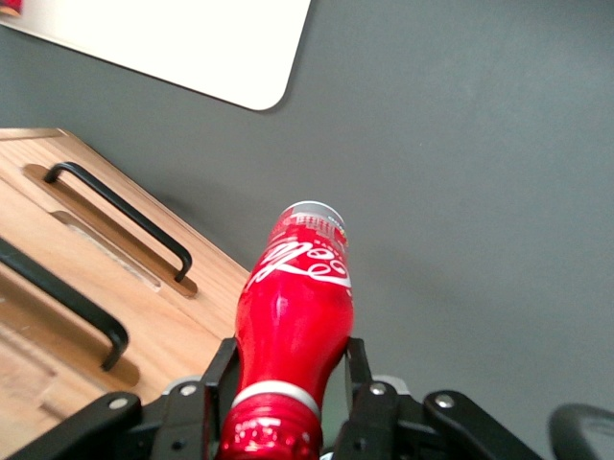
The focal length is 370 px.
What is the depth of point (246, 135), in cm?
47.6
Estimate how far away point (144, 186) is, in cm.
50.2
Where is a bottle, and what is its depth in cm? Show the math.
Location: (295, 311)
Edge pixels: (236, 326), (346, 342)
Apparent size = √((346 - 236)² + (342 - 326)²) = 111 px
True size ≈ 4.4 cm
Depth = focal length × true size / apparent size = 370 × 4.4 / 111 = 14.7 cm
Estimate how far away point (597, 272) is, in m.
0.513
